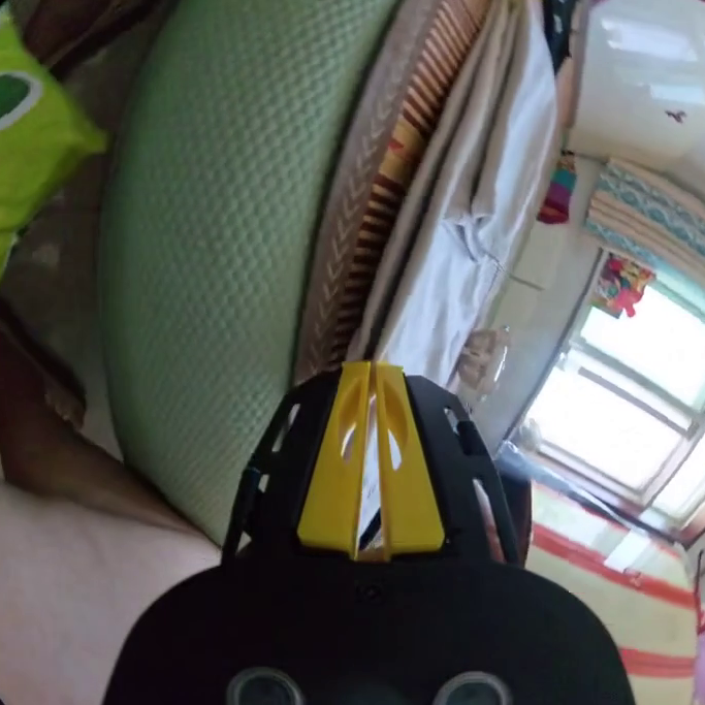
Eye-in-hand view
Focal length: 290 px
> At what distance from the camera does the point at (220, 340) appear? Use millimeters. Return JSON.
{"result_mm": 205}
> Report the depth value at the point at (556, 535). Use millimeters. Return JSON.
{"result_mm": 1378}
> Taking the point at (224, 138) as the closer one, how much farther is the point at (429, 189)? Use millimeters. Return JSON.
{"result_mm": 92}
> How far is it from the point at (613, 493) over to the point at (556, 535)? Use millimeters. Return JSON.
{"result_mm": 1335}
